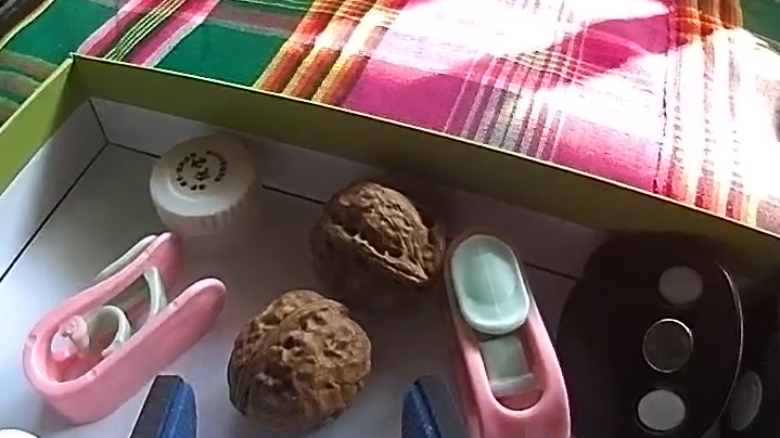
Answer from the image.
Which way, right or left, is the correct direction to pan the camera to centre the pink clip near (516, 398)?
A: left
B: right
B
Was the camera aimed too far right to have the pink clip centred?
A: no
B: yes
A
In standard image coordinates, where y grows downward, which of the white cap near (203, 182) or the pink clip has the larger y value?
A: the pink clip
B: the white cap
A
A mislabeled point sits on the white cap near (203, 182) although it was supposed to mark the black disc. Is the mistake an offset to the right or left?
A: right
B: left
B
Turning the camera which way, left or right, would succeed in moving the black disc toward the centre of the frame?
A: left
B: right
B
